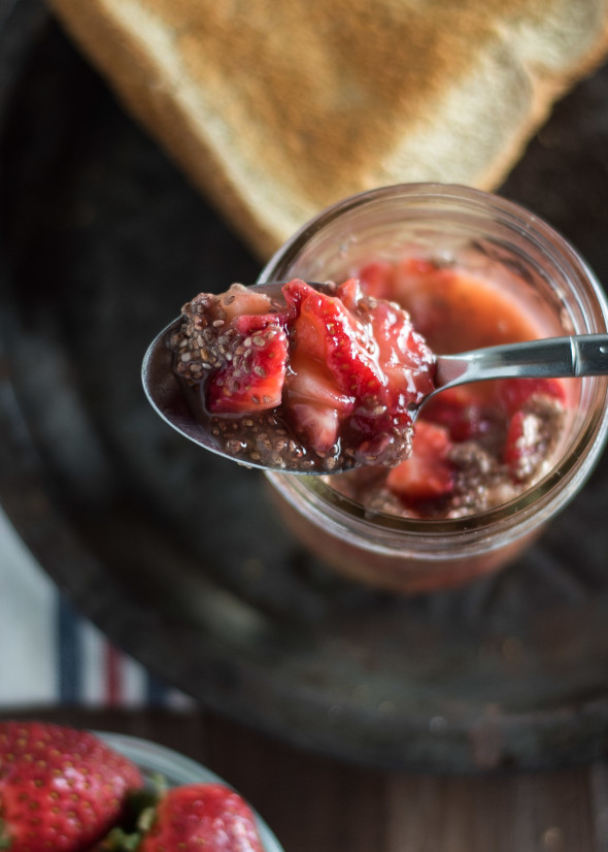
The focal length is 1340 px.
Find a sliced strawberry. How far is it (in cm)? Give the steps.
Location: (334, 340)
Opposite edges: (292, 282), (373, 395)
Apparent size = sqrt((373 - 292)^2 + (395 - 282)^2) = 139 px
Physical size: about 2.3 cm
Depth = focal length * physical size / apparent size = 1340 * 2.3 / 139 = 22.2 cm
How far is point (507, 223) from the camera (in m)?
0.257
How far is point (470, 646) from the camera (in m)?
0.302
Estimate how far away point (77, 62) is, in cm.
30.4
